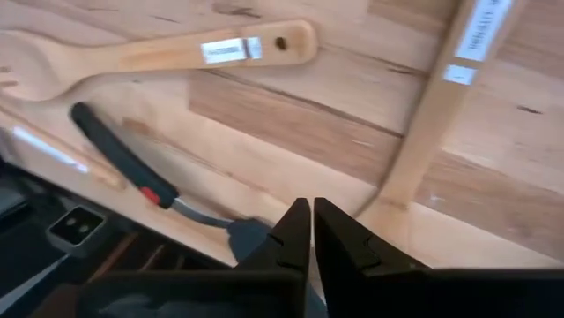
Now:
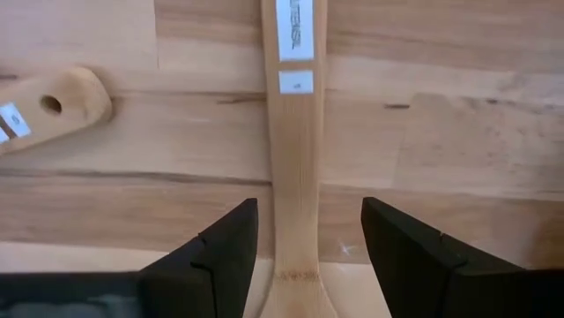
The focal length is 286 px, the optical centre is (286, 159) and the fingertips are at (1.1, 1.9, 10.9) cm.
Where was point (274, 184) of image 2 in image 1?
[407, 139]
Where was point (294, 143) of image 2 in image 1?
[436, 115]
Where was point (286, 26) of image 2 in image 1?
[472, 31]
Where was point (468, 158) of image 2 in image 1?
out of view
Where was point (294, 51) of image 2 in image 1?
[469, 51]
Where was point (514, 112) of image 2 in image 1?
out of view
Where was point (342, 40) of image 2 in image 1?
[509, 48]
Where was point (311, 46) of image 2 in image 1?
[485, 51]
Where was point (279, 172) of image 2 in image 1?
[416, 133]
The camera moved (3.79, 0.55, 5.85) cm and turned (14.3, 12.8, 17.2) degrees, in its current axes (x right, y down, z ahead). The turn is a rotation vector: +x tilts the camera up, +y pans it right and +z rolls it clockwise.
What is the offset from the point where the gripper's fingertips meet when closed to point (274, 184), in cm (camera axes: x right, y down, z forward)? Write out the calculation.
Match in image 1: (407, 139)
Lens distortion: small
Corrected for the turn = (407, 139) rotated by (-14.3, -12.8, -17.2) degrees = (338, 185)
Disparity in x = 338 − 274 = 64 px
Pixels from centre = 338 − 286 = 52 px
Depth = (focal length × move right − pixels from centre × move ahead) ÷ disparity = (286 × 3.79 − 52 × 5.85) ÷ 64 = (1083.94 − 304.2) ÷ 64 = 779.74 ÷ 64 = 12.2 cm
Right of the camera = (x − centre x) × depth ÷ focal length = (274 − 286) × 12.2 ÷ 286 = -0.5 cm
Down from the camera = (y − centre y) × depth ÷ focal length = (184 − 159) × 12.2 ÷ 286 = 1.1 cm
From the fingertips = (right, down, depth) − fingertips = (-0.5, 1.1, 12.2) − (1.1, 1.9, 10.9) = (-1.6, -0.8, 1.3) cm
Would closing now pinch that exact spot? maybe
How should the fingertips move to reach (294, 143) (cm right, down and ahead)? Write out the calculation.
Match in image 1: (436, 115)
Lens distortion: small
Corrected for the turn = (436, 115) rotated by (-14.3, -12.8, -17.2) degrees = (353, 157)
Disparity in x = 353 − 294 = 59 px
Pixels from centre = 353 − 286 = 67 px
Depth = (focal length × move right − pixels from centre × move ahead) ÷ disparity = (286 × 3.79 − 67 × 5.85) ÷ 59 = (1083.94 − 391.95) ÷ 59 = 691.99 ÷ 59 = 11.7 cm
Right of the camera = (x − centre x) × depth ÷ focal length = (294 − 286) × 11.7 ÷ 286 = 0.3 cm
Down from the camera = (y − centre y) × depth ÷ focal length = (143 − 159) × 11.7 ÷ 286 = -0.7 cm
From the fingertips = (right, down, depth) − fingertips = (0.3, -0.7, 11.7) − (1.1, 1.9, 10.9) = (-0.8, -2.6, 0.8) cm
Would closing now pinch that exact spot? no
